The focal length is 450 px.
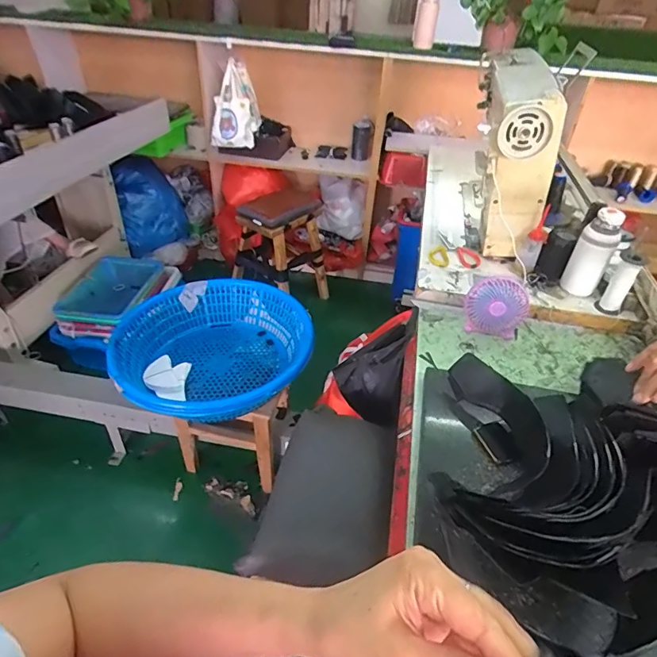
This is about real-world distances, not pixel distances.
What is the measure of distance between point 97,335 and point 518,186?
1564mm

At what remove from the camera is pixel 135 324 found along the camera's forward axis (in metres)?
1.320

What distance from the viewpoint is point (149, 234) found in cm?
229.8

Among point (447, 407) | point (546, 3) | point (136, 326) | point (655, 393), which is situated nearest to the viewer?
point (655, 393)

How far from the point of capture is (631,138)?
2.042m

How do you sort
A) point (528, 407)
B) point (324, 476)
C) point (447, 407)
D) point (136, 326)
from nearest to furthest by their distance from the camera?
point (528, 407) → point (447, 407) → point (324, 476) → point (136, 326)

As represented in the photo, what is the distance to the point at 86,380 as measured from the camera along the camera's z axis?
1.498 metres

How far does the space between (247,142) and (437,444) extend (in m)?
1.842

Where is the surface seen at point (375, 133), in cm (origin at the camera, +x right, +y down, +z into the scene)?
(22.6, -93.2, 214.4)

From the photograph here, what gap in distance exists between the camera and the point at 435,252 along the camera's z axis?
1229 millimetres

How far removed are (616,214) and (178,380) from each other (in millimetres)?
1151

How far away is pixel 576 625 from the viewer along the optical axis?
549mm

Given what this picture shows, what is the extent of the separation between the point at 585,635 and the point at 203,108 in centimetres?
246.2

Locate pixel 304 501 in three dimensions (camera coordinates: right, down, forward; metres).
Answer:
(-0.049, 0.353, 0.912)

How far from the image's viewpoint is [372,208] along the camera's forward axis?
2.241 metres

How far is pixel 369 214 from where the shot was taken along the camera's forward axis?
2275 millimetres

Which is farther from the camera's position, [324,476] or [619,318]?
[619,318]

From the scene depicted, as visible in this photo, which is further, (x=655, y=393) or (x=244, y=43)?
(x=244, y=43)

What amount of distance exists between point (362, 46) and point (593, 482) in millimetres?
1845

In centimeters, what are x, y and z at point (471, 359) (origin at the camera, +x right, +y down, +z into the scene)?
(25.8, 5.5, 80.7)

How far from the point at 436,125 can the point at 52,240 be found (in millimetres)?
1846

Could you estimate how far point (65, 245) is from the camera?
190.4cm
